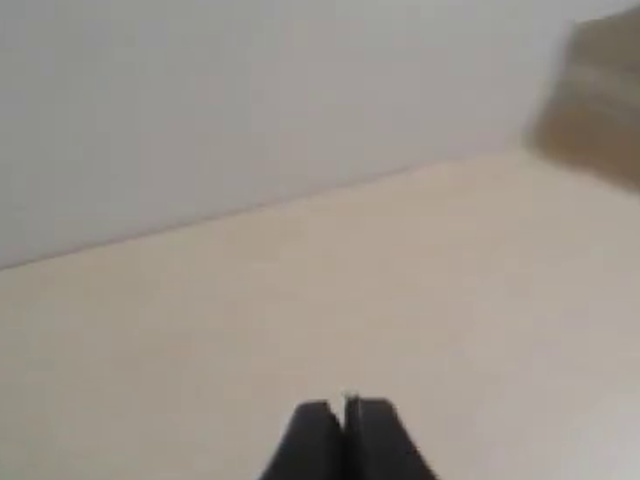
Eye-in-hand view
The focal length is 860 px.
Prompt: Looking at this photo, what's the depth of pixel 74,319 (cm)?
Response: ~50.6 centimetres

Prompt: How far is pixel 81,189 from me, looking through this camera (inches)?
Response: ~19.8 inches

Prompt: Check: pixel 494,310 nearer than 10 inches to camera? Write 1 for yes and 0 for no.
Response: 0

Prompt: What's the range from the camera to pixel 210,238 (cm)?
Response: ~59.1 centimetres

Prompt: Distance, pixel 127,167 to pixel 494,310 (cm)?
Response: ~27.7 centimetres

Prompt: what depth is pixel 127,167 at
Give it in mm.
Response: ~512 millimetres

